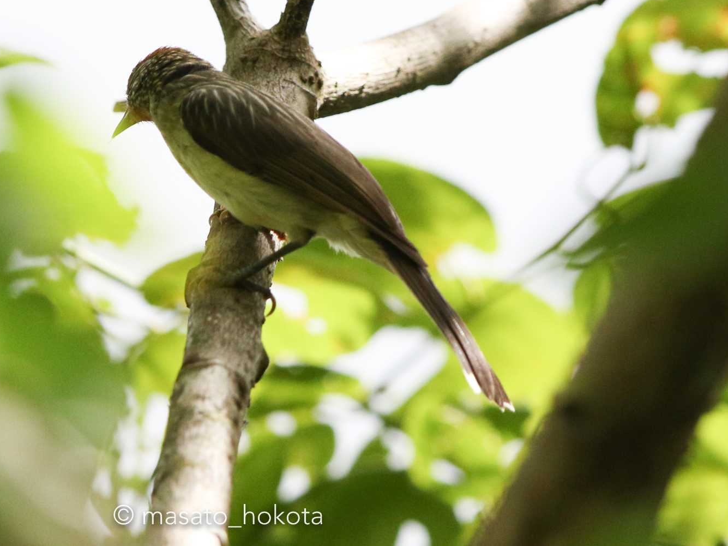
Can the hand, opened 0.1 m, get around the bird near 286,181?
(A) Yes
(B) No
(A) Yes
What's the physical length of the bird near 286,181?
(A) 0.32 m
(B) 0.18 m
(B) 0.18 m
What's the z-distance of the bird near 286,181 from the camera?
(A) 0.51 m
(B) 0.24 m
(A) 0.51 m
